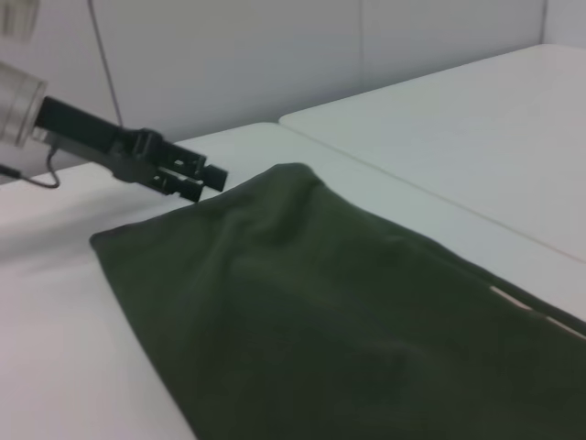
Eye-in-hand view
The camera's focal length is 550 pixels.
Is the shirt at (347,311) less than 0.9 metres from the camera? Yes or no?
yes

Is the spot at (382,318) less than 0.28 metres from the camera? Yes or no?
no

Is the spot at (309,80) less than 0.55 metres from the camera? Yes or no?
no

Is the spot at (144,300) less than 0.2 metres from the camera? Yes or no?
no

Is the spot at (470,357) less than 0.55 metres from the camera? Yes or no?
yes

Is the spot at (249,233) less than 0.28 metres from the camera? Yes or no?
no

